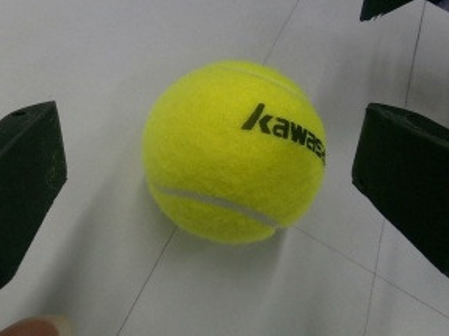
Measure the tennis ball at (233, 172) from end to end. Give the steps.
True span ≈ 6.1 cm
Edges: (233, 61), (233, 243)
Span in the image = 243 − 61 = 182 px
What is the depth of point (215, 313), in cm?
13.3
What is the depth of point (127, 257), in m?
0.134
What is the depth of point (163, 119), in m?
0.108
